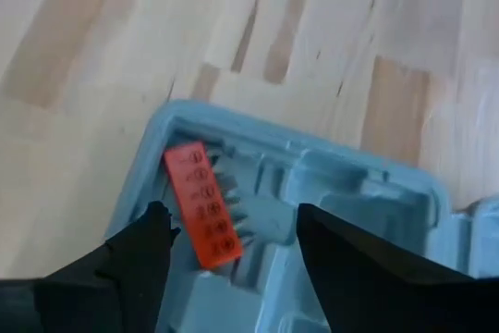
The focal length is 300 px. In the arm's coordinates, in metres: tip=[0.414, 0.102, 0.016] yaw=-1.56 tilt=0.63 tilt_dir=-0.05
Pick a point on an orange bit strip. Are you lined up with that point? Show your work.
Orange bit strip: pixel (203, 205)
Spot straight below the gripper: (235, 222)
Offset right in the image ≈ -0.013 m
Offset up in the image ≈ 0.007 m
Image right, in the arm's axes = (cos(yaw), sin(yaw)) = (cos(-1.56), sin(-1.56)) = (0.011, -1.000)
Image up, in the arm's axes = (-sin(yaw), cos(yaw)) = (1.000, 0.011)
Move = offset right * image right + offset up * image up = -0.013 * (0.011, -1.000) + 0.007 * (1.000, 0.011) = (0.007, 0.013) m
Goal = tip + move = (0.414, 0.102) + (0.007, 0.013) = (0.421, 0.115) m
Distance to move = sqrt(0.007^2 + 0.013^2) = 0.015 m
Lined up (within 0.02 m)? 0.015 < 0.02, so yes
